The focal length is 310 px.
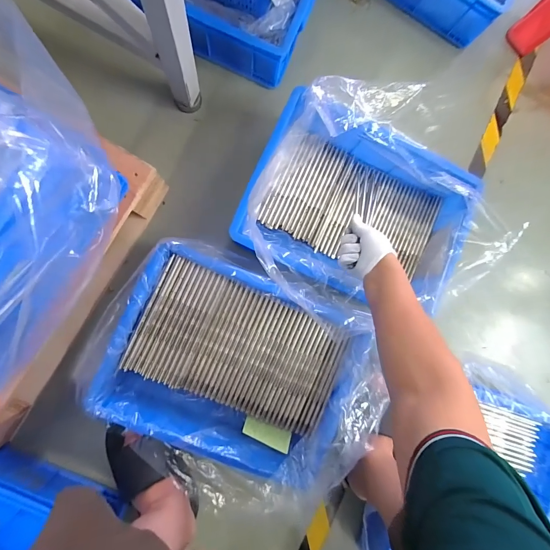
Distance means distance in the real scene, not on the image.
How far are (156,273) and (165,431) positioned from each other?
26.1cm

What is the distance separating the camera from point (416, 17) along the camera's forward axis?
746 millimetres

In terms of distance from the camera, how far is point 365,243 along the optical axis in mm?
516

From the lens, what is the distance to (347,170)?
66.6 centimetres

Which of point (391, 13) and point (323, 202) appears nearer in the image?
point (323, 202)

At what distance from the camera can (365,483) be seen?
52.9cm

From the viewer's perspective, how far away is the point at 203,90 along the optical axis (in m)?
0.64

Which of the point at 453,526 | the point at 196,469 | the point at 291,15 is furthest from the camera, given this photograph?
the point at 291,15

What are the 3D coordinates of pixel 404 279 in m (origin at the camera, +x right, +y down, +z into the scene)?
(0.191, 0.007, 0.455)

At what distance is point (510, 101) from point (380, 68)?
34.2 centimetres

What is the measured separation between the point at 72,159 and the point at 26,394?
1.681 ft

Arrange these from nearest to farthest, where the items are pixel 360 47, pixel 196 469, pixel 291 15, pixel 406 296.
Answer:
pixel 406 296 → pixel 196 469 → pixel 291 15 → pixel 360 47

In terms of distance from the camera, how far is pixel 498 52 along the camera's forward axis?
0.80 metres

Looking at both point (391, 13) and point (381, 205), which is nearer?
point (381, 205)

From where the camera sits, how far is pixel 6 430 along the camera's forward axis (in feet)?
1.77

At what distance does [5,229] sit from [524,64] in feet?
3.83

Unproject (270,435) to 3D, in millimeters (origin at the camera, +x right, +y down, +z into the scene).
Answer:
(-8, 308, 591)

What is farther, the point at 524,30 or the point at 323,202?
the point at 524,30

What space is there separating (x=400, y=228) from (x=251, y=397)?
47.2 centimetres

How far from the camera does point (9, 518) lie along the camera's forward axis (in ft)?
1.51

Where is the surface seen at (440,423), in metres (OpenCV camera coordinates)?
(0.171, 0.154, 0.319)

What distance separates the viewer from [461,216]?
0.59 m

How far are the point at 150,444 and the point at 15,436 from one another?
28.4 cm
